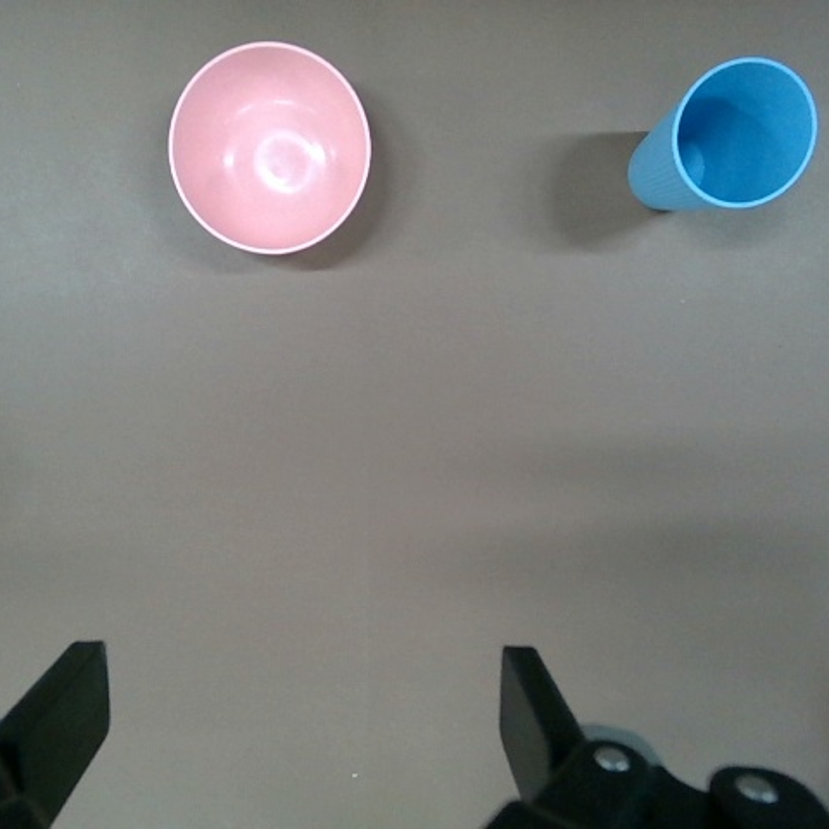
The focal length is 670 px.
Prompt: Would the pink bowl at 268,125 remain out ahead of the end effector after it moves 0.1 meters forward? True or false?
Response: true

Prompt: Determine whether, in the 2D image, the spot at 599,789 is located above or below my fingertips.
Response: below

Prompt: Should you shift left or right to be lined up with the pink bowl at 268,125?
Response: left

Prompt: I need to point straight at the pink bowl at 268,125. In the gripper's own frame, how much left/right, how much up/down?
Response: left: 0.048 meters, up: 0.230 meters

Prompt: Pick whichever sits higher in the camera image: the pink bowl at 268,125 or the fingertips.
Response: the pink bowl at 268,125

